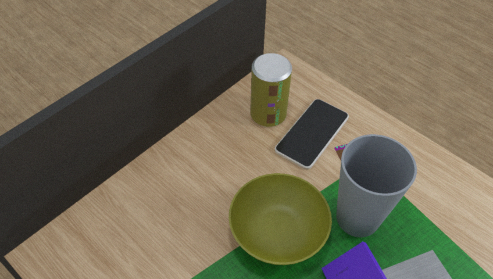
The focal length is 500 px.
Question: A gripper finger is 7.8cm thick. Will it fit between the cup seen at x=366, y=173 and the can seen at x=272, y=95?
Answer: Yes

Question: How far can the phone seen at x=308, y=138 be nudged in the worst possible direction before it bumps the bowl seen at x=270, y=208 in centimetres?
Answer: 5.8

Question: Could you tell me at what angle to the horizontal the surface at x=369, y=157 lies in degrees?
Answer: 84

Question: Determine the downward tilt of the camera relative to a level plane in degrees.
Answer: 52

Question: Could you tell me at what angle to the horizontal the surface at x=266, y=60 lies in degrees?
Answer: 0

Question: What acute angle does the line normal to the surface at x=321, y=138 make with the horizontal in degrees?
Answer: 90

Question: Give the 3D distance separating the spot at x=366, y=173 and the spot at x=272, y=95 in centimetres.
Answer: 19.7

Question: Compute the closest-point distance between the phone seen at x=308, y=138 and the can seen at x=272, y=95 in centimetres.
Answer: 1.9

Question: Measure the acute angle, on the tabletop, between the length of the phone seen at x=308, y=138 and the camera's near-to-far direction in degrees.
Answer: 34

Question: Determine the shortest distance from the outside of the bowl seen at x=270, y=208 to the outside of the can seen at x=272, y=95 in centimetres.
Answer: 12.5

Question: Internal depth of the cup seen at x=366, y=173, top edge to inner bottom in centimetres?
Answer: 14.4

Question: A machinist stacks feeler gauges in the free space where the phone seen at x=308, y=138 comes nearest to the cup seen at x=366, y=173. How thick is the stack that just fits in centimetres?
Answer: 7.9

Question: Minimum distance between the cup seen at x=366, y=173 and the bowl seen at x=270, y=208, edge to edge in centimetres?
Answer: 1.3

